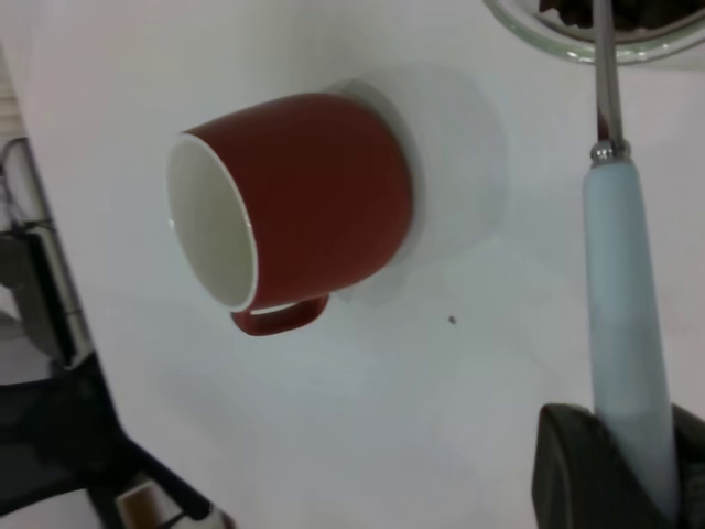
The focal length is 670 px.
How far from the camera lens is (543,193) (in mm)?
256

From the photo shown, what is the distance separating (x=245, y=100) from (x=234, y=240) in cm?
11.9

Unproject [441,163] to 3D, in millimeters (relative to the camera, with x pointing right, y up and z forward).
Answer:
(41, 47, 292)

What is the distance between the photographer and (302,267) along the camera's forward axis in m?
0.278

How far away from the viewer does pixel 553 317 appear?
0.270m

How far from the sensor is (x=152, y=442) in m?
0.817

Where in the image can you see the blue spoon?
(626, 285)

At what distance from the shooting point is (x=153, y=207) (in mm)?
571

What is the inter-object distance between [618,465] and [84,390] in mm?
2350

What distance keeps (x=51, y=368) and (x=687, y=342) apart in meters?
2.276

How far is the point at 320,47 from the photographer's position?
33.2cm

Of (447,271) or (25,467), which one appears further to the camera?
(25,467)

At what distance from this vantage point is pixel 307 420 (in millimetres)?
470

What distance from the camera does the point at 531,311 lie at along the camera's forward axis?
27.8 cm

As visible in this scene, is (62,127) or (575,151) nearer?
(575,151)

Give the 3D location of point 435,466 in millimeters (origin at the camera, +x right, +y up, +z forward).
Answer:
(48, -107, 366)

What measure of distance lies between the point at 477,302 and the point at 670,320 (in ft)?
0.286

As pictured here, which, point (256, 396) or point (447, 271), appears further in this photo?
point (256, 396)
